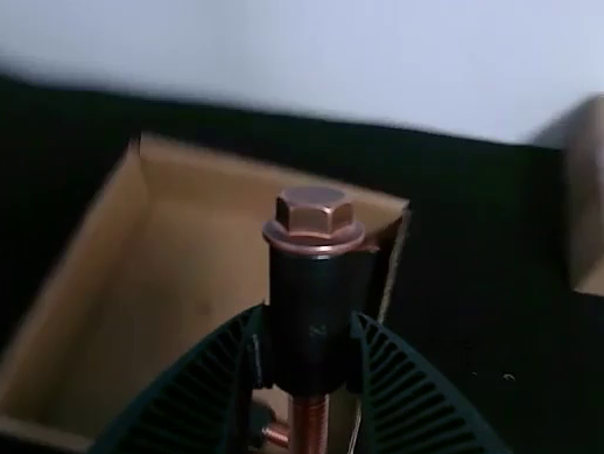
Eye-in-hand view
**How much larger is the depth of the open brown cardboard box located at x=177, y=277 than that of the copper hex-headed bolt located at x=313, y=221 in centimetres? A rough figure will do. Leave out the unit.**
19

